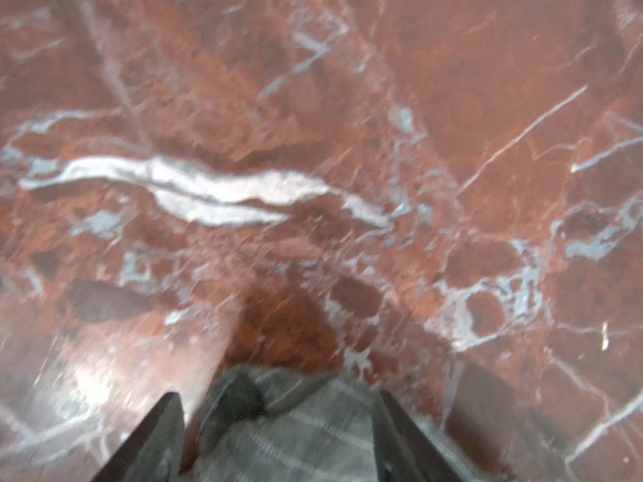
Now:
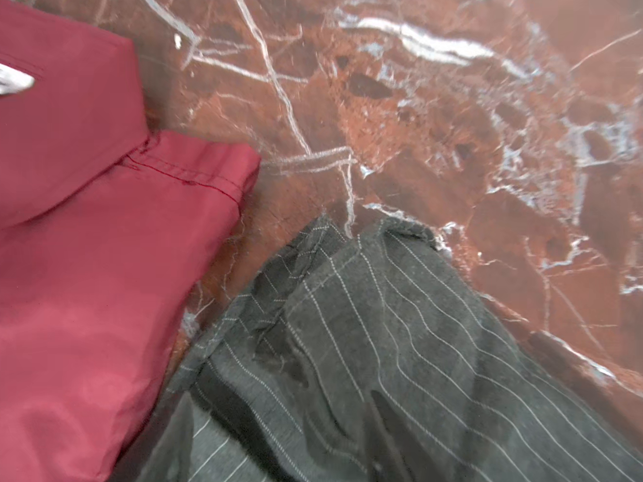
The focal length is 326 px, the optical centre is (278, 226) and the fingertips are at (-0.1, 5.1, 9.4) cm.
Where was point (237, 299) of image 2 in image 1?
out of view
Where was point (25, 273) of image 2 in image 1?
out of view
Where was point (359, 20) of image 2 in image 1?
[61, 167]
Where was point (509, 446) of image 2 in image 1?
out of view
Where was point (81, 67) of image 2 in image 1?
out of view
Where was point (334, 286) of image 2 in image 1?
out of view
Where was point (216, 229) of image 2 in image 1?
out of view
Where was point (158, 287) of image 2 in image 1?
out of view
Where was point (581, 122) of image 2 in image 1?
[466, 281]
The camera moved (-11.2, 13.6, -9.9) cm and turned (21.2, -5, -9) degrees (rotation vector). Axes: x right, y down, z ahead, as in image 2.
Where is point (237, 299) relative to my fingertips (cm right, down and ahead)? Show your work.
Same point in image 1: out of view, so can't triangulate
Estimated depth ≈ 16.3 cm
Right of the camera ≈ -2.0 cm
Down from the camera ≈ 3.4 cm
Offset = (right, down, depth) - fingertips = (-2.0, 3.4, 16.3) - (-0.1, 5.1, 9.4) = (-1.9, -1.7, 6.9) cm
If I closed now, would that point be between the fingertips? no
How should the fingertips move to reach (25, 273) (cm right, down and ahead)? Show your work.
Same point in image 1: out of view, so can't triangulate
Estimated depth ≈ 14.0 cm
Right of the camera = (x - centre x) · depth / focal length = (25 - 278) · 14.0 / 326 = -10.9 cm
Down from the camera = (y - centre y) · depth / focal length = (273 - 226) · 14.0 / 326 = 2.0 cm
Offset = (right, down, depth) - fingertips = (-10.9, 2.0, 14.0) - (-0.1, 5.1, 9.4) = (-10.8, -3.1, 4.6) cm
If I closed now, would that point be between the fingertips? no
